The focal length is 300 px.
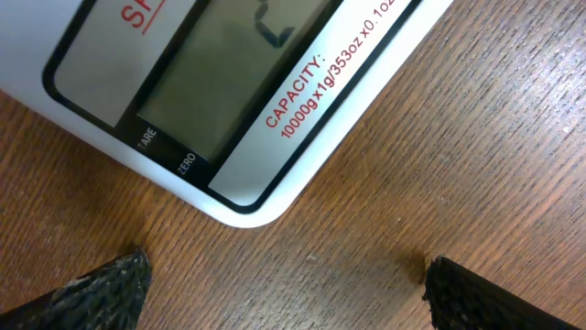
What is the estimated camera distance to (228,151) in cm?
7.3

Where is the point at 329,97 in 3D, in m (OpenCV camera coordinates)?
(0.008, -0.016, 0.072)

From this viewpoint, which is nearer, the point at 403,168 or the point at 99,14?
the point at 99,14

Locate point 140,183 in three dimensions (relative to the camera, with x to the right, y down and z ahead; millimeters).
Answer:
(-48, 6, 92)

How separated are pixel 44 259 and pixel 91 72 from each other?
7.3 centimetres

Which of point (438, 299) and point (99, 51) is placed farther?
point (438, 299)

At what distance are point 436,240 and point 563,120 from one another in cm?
5.3

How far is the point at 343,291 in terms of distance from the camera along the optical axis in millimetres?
102

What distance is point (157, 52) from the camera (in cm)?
6.4

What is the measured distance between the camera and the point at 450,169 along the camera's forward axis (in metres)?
0.093

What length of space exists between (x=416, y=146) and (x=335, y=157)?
0.082 ft

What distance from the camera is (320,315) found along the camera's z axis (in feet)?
0.342

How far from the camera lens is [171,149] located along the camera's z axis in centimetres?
7.1

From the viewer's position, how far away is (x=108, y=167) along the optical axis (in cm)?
9.1

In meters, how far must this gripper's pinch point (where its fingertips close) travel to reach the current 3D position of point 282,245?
0.008

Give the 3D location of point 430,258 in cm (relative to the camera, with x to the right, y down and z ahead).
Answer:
(4.6, 3.1, 10.0)

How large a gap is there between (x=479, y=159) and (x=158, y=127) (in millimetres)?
93

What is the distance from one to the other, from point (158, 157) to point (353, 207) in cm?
5.9

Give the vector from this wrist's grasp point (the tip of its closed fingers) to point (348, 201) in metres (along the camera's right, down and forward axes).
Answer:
(0.018, -0.022, 0.000)

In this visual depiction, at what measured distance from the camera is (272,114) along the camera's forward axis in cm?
7.1

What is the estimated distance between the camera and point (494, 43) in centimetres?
8.4

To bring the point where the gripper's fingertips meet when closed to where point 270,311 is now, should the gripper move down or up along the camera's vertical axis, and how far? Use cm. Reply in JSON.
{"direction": "down", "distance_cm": 1.7}

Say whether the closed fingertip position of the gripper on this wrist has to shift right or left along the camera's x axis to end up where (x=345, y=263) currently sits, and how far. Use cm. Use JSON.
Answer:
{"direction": "right", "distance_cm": 1.8}

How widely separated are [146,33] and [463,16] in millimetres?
83

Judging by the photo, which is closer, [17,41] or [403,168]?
[17,41]
